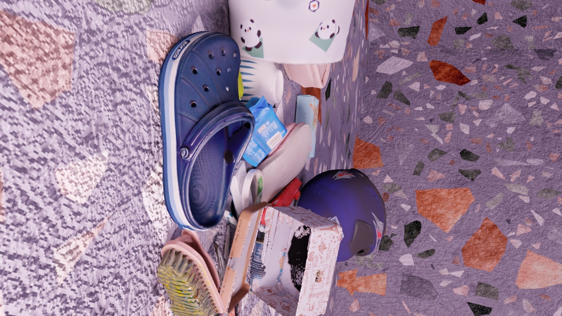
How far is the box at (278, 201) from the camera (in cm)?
89.5
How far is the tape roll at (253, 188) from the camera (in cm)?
73.4
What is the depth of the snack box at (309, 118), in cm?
114.0
